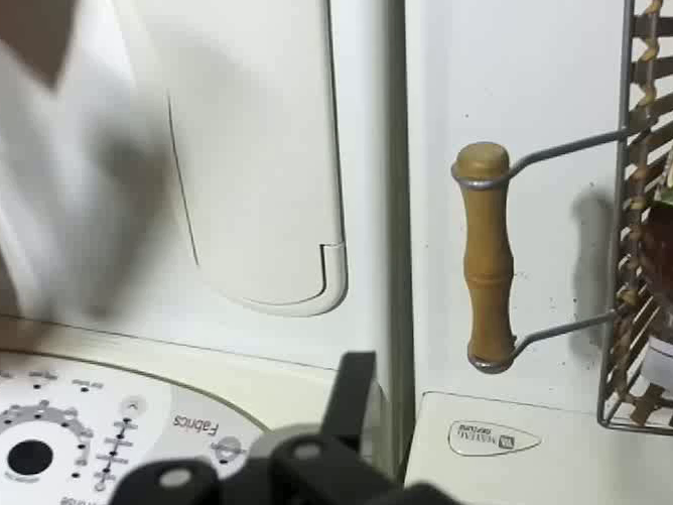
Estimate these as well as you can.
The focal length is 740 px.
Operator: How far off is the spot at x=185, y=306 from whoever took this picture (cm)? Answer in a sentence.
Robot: The spot at x=185, y=306 lies at roughly 57.8 cm from the camera.
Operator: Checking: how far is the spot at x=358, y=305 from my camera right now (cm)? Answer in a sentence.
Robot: The camera is separated from the spot at x=358, y=305 by 51.7 cm.
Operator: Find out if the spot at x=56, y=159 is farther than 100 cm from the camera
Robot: No
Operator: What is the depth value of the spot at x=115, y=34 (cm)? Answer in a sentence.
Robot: From the lens, the spot at x=115, y=34 is about 47.7 cm away.
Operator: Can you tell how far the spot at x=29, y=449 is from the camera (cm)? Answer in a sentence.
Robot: Seen from the camera, the spot at x=29, y=449 lies at a depth of 56.7 cm.
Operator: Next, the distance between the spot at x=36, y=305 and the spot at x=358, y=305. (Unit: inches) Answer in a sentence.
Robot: From the spot at x=36, y=305 to the spot at x=358, y=305 it is 11.2 in.
